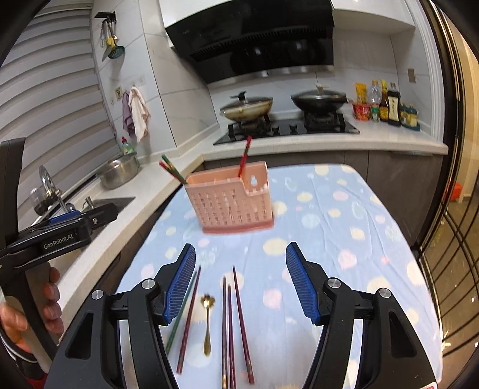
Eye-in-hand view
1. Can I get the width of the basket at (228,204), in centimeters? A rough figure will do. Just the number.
18
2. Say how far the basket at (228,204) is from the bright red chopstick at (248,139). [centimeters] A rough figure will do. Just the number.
15
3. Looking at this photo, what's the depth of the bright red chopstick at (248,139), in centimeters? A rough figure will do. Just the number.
40
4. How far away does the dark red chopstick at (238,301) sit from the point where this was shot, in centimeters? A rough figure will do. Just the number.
30
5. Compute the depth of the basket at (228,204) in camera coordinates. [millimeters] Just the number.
412
